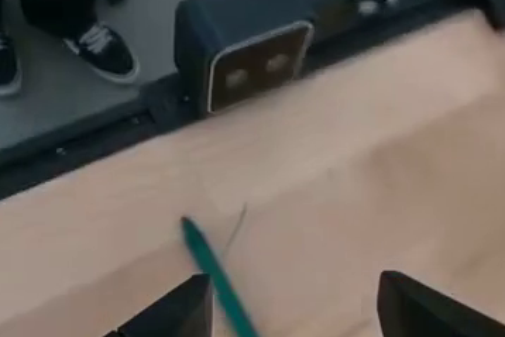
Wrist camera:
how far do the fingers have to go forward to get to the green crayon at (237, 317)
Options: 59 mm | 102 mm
59 mm
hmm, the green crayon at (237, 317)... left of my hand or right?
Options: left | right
left
